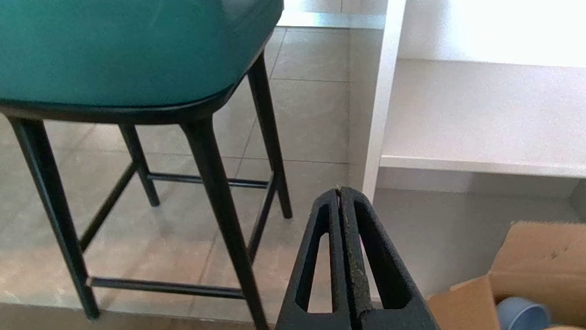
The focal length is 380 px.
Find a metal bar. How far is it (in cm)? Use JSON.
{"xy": [101, 282], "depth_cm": 77.7}
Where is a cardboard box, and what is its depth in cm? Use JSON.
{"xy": [567, 264], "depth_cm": 64.5}
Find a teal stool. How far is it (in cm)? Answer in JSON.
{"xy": [127, 63], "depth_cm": 39.8}
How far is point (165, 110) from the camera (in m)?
0.460
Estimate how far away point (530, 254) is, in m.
0.636
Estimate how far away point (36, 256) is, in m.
0.986
